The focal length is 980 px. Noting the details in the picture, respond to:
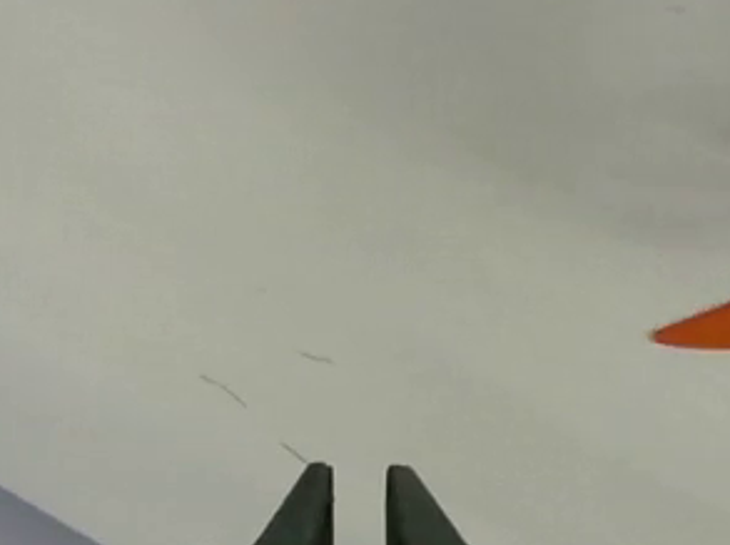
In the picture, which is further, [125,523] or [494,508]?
[125,523]

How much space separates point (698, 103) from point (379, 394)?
0.144m

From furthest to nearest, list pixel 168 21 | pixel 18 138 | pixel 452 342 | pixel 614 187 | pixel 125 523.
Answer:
1. pixel 125 523
2. pixel 18 138
3. pixel 452 342
4. pixel 168 21
5. pixel 614 187

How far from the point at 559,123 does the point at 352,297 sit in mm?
90

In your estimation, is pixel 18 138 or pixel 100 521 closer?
pixel 18 138

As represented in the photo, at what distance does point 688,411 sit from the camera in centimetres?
24.5

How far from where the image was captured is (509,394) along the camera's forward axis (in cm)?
27.3

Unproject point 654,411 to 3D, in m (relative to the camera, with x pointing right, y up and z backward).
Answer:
(0.075, -0.036, -0.251)

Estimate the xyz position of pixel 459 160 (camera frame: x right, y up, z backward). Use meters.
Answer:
(0.021, 0.025, -0.225)

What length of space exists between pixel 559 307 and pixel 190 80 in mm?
106

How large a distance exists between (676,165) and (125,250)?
0.176 m

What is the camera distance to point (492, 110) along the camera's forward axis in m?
0.212

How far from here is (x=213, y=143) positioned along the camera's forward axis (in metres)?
0.258

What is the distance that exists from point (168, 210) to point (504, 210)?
0.106 meters

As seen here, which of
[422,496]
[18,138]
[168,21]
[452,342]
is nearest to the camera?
[422,496]

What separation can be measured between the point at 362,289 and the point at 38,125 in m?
0.105

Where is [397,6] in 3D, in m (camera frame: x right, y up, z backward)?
(0.007, 0.054, -0.205)

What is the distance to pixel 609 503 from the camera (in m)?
0.287

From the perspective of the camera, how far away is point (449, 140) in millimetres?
222

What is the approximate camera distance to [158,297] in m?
0.320

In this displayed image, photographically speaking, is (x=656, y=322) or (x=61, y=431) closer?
(x=656, y=322)

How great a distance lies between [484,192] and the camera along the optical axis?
0.228 m

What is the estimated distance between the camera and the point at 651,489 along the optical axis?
27.3 cm
